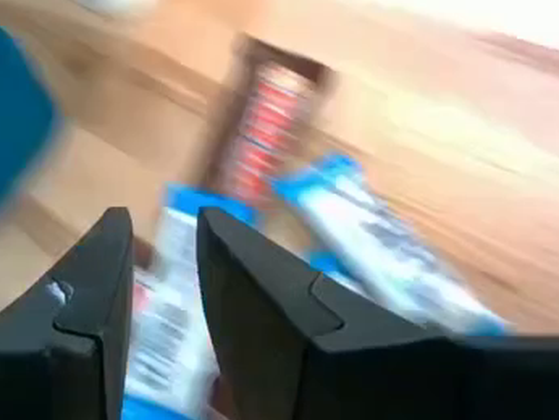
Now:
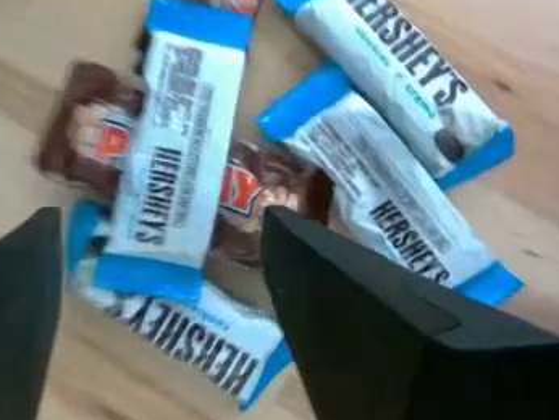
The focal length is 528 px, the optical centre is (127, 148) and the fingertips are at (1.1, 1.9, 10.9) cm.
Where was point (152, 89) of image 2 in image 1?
[165, 256]
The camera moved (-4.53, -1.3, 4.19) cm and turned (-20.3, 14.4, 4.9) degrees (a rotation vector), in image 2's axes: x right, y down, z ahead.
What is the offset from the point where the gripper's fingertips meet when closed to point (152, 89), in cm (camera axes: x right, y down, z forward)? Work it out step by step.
Match in image 1: (165, 256)
Lens distortion: small
With the camera's turn undone = (165, 256) rotated by (20.3, -14.4, -4.9) degrees = (31, 68)
Shift in x = 31 − 152 = -121 px
Pixels from centre = 31 − 127 = -96 px
Depth = (focal length × move right − pixels from centre × move ahead) ÷ shift = (528 × (-4.53) − (-96) × 4.19) ÷ (-121) = (-2391.84 − (-402.24)) ÷ (-121) = -1989.6 ÷ (-121) = 16.4 cm
Right of the camera = (x − centre x) × depth ÷ focal length = (152 − 127) × 16.4 ÷ 528 = 0.8 cm
Down from the camera = (y − centre y) × depth ÷ focal length = (89 − 148) × 16.4 ÷ 528 = -1.8 cm
Offset = (right, down, depth) − fingertips = (0.8, -1.8, 16.4) − (1.1, 1.9, 10.9) = (-0.3, -3.7, 5.5) cm
Would the fingertips close on that exact spot? no
